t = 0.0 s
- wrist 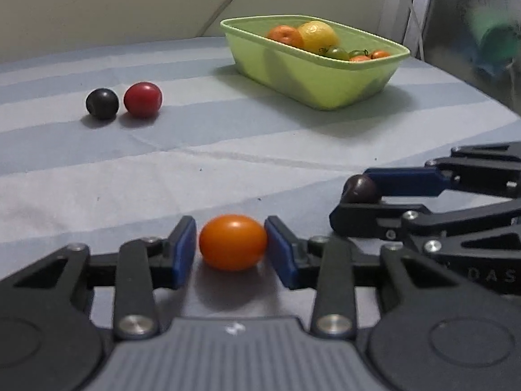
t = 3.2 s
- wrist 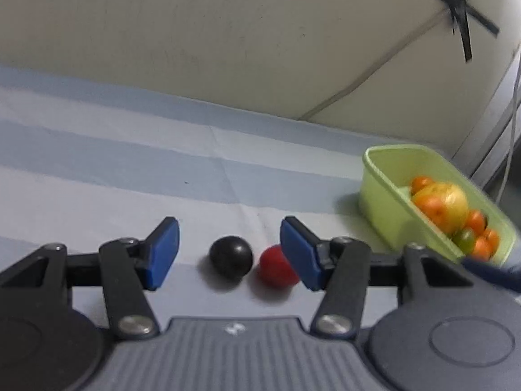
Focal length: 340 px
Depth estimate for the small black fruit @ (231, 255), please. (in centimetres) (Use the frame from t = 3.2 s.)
Maybe 19.0cm.
